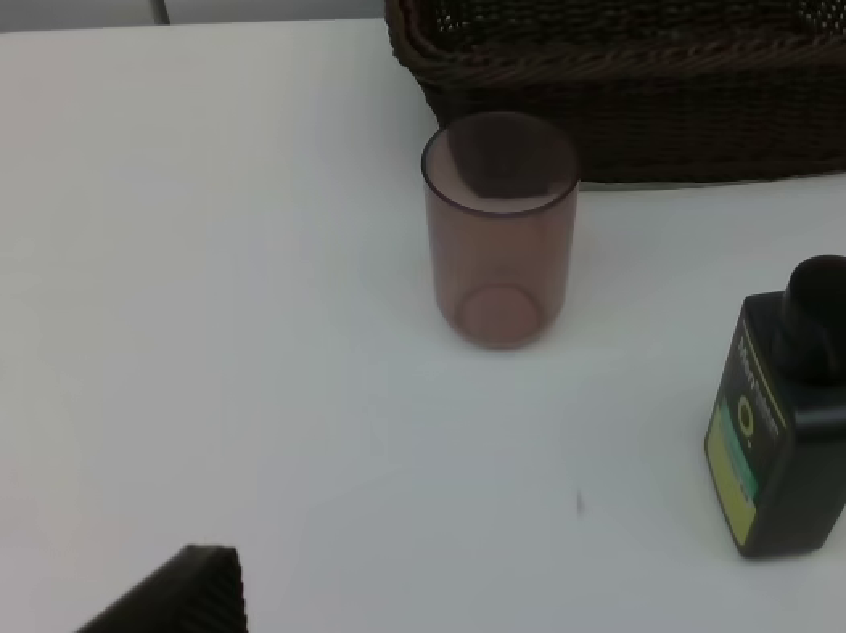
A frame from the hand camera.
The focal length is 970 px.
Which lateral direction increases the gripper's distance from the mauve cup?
Right.
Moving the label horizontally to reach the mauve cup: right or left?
Left.
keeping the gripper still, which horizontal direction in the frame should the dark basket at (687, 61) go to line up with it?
Left.
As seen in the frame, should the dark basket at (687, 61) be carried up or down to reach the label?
Down.
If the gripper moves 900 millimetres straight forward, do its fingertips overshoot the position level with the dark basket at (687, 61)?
Yep.
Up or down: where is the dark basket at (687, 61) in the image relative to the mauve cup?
Up.
